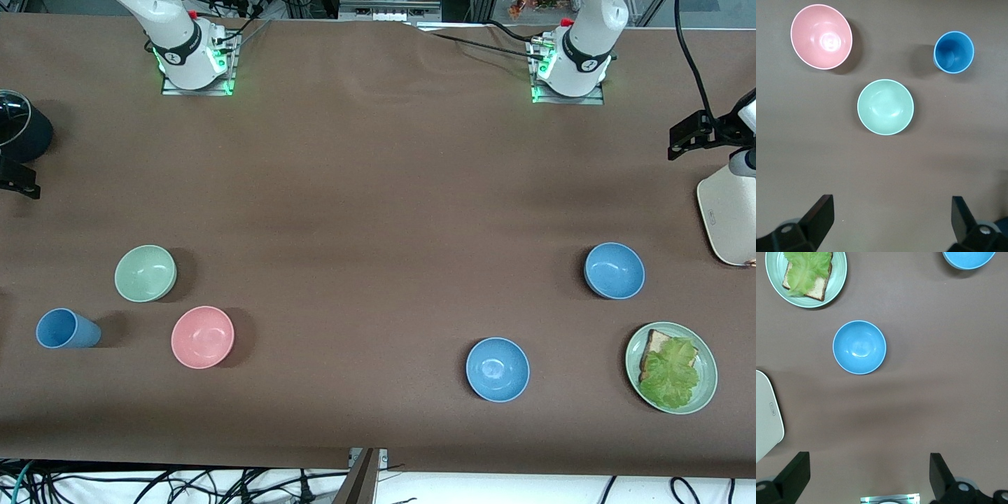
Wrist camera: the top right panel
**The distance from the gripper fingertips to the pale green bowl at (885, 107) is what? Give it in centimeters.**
Approximately 39.2cm.

